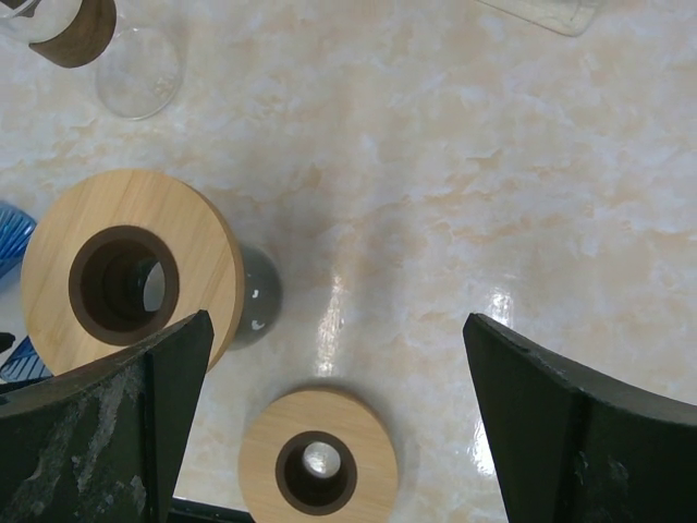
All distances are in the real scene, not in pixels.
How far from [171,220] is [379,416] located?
21.9 centimetres

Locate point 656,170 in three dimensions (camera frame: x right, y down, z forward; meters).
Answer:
(0.232, -0.071, 0.318)

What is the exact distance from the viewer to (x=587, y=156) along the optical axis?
0.325m

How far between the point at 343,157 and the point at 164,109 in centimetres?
16.6

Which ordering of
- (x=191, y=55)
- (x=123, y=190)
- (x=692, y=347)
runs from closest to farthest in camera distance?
(x=123, y=190), (x=692, y=347), (x=191, y=55)

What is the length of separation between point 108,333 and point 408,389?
21.6 cm

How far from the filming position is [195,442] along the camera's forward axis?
13.89 inches

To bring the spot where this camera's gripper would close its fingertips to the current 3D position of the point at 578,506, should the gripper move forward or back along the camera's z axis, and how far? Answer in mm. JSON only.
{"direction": "back", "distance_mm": 70}

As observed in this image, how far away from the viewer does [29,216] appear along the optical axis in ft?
1.255

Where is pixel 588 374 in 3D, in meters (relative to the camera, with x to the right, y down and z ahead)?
(0.053, 0.024, 0.093)

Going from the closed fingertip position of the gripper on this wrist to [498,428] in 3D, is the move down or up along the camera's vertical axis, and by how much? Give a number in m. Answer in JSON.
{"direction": "down", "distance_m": 0.026}

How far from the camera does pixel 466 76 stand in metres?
0.340

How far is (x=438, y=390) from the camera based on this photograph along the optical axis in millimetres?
330

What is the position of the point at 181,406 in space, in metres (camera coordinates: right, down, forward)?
(-0.047, 0.040, 0.121)

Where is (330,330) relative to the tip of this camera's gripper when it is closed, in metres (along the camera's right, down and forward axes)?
(-0.011, 0.033, 0.194)

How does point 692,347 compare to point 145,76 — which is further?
point 145,76

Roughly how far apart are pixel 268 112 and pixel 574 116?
245mm

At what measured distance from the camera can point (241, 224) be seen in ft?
1.172

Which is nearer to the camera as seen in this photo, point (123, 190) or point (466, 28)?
point (123, 190)

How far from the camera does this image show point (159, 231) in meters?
0.213

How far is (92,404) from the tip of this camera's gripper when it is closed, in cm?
8.4

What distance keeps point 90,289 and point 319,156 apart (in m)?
0.200

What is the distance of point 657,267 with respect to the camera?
315 millimetres

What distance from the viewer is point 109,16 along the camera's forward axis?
0.953 feet

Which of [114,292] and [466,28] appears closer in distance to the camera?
[114,292]

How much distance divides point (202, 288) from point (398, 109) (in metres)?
0.224

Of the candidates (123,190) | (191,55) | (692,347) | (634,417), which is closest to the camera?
(634,417)
